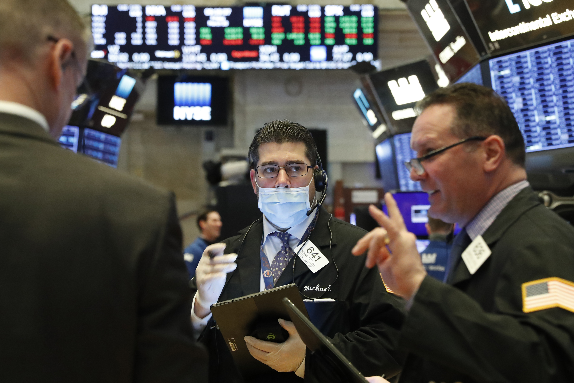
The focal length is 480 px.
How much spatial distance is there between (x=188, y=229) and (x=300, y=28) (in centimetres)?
514

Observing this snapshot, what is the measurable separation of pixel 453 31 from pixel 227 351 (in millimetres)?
2883

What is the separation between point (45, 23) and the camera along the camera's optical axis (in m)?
1.05

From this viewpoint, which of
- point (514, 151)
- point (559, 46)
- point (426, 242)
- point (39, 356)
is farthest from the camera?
point (426, 242)

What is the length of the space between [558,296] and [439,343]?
0.98 feet

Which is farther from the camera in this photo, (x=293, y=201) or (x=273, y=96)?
(x=273, y=96)

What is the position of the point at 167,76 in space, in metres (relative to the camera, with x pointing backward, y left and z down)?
(-9.98, 2.51, -2.42)

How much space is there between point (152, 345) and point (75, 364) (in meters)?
0.15

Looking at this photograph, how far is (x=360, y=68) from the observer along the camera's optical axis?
5965 millimetres

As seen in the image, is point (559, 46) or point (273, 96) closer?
point (559, 46)

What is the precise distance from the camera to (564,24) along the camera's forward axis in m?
2.90

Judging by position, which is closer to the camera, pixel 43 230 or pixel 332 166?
pixel 43 230

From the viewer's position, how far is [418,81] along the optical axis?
5.28m

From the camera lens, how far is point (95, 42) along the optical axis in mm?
9109

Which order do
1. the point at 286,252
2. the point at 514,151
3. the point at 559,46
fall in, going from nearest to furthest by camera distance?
the point at 514,151 → the point at 286,252 → the point at 559,46

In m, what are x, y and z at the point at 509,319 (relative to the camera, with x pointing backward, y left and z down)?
(-1.12, -0.52, 0.30)

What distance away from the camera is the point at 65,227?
0.96 m

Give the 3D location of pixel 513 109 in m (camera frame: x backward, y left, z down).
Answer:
(-3.26, -1.55, -0.56)

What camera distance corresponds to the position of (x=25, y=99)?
1032 millimetres

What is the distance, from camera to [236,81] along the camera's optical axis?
10.3 m

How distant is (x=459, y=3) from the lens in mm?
3383

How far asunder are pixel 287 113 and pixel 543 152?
752cm

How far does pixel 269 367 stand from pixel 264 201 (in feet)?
2.38
